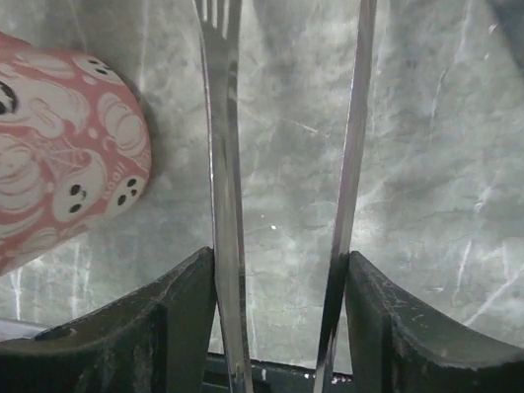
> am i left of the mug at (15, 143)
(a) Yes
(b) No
(b)
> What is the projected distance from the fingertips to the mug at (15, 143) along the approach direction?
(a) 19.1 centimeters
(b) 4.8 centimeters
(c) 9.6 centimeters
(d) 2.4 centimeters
(d)
